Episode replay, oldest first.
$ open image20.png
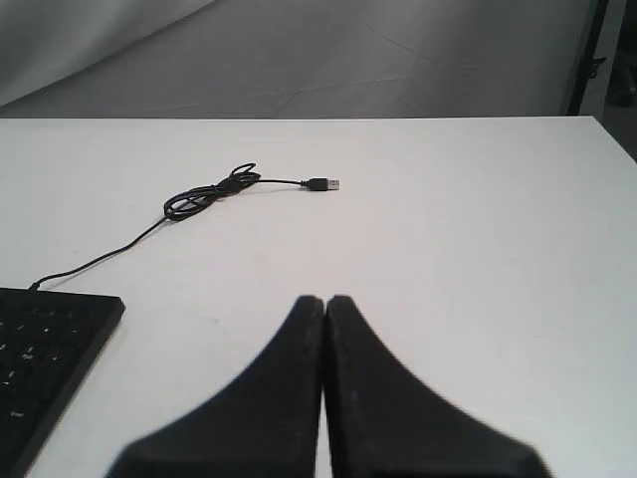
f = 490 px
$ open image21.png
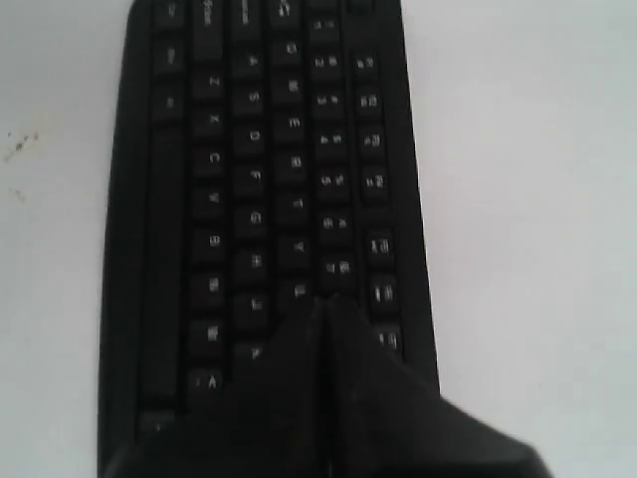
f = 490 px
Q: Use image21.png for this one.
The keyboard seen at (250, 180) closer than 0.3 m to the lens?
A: Yes.
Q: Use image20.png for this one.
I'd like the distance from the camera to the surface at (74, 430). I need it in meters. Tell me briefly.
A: The depth is 0.291 m.
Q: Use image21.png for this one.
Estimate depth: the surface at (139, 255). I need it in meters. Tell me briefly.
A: That's 0.223 m.
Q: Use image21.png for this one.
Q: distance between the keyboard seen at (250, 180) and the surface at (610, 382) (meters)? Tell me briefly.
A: approx 0.177 m
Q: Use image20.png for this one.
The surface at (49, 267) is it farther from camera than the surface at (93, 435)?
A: Yes.
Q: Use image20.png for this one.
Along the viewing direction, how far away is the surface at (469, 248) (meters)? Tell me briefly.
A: It's about 0.419 m away.
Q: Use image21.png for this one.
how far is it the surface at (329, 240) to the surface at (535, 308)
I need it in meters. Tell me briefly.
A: Estimated: 0.096 m.
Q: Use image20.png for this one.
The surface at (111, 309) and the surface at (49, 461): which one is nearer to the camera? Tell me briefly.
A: The surface at (49, 461), I think.
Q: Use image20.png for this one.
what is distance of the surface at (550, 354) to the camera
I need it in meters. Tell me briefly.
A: Estimated at 0.324 m.
